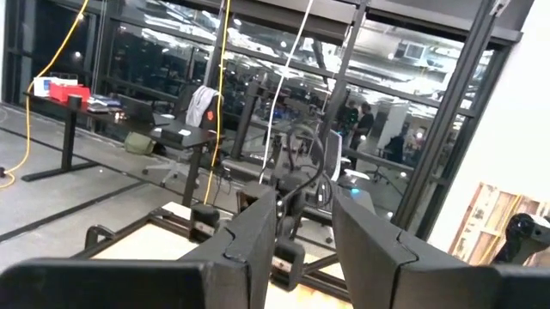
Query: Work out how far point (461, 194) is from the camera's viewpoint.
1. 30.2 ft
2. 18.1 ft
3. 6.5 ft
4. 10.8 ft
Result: 4.
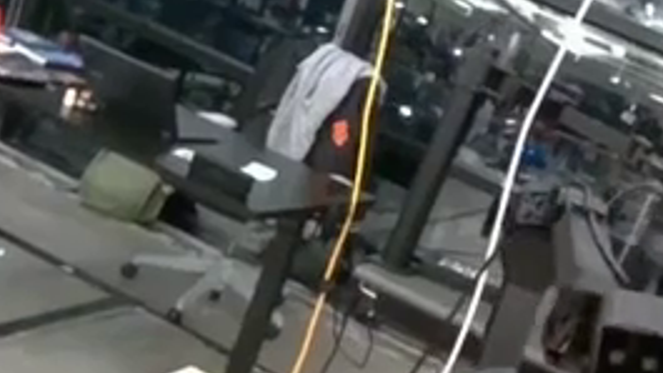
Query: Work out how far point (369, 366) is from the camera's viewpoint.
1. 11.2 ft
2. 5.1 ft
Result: 1.
